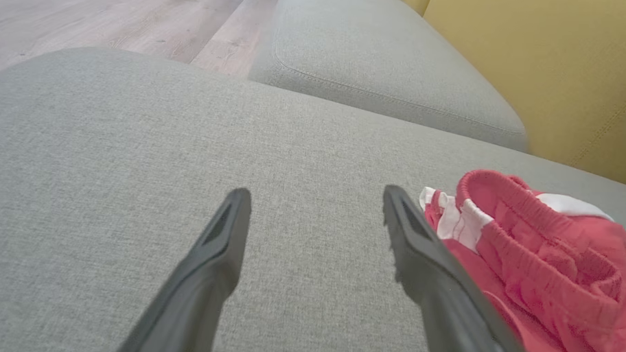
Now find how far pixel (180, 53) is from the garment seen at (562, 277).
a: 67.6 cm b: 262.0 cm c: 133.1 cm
c
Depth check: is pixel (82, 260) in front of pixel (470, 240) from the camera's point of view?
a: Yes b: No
a
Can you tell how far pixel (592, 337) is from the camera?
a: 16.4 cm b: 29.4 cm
a
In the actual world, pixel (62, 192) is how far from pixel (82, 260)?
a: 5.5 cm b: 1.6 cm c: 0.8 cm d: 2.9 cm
a
